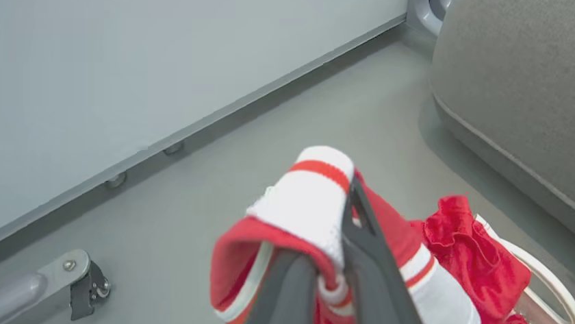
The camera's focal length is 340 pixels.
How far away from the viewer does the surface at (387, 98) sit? Close to 64.5 centimetres.
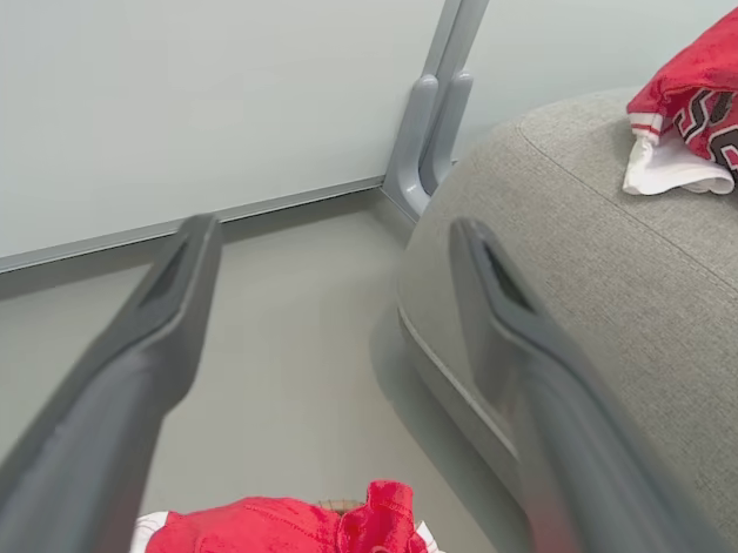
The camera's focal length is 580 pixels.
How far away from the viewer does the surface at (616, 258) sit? Close to 40.0 centimetres.
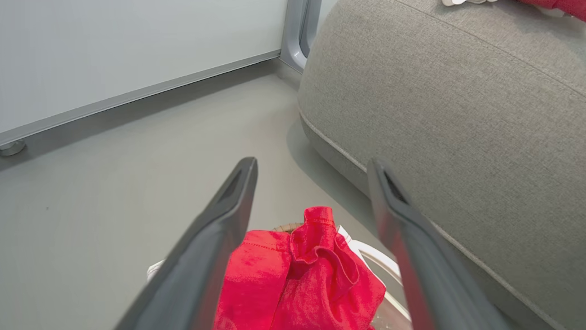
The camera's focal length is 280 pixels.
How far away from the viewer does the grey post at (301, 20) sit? Close to 64.4 centimetres.
